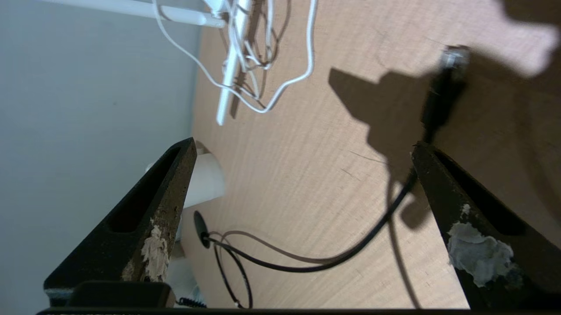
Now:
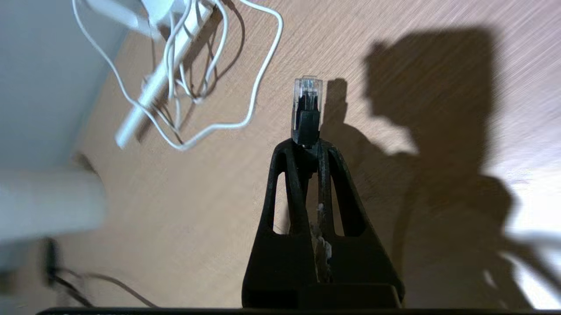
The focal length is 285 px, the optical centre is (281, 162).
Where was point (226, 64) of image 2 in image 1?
[281, 25]
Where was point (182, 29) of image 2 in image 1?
[238, 8]
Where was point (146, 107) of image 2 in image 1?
[230, 86]
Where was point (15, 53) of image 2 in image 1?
[135, 76]
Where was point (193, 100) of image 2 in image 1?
[264, 68]
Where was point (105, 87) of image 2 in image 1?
[198, 82]
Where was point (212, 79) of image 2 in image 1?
[273, 43]
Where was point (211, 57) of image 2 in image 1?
[267, 23]
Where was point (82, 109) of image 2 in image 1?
[187, 105]
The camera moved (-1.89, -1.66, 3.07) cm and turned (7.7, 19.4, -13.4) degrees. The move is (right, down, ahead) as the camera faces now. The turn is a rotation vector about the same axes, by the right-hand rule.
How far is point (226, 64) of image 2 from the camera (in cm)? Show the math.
Same point in image 1: (281, 25)
Lens distortion: small
Without the rotation = (281, 25) rotated by (-7.7, -19.4, 13.4) degrees = (212, 58)
Shift in x = 212 - 226 = -14 px
Pixels from centre = 212 - 281 = -69 px
Depth = (focal length * move right - pixels from centre * move ahead) / shift = (285 * (-1.89) - (-69) * 3.07) / (-14) = (-538.65 - (-211.83)) / (-14) = -326.82 / (-14) = 23.3 cm
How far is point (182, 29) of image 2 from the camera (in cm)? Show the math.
Same point in image 1: (238, 8)
Lens distortion: small
Without the rotation = (238, 8) rotated by (-7.7, -19.4, 13.4) degrees = (173, 26)
Shift in x = 173 - 182 = -9 px, too small to triangulate
Depth by eye ~ 25.8 cm
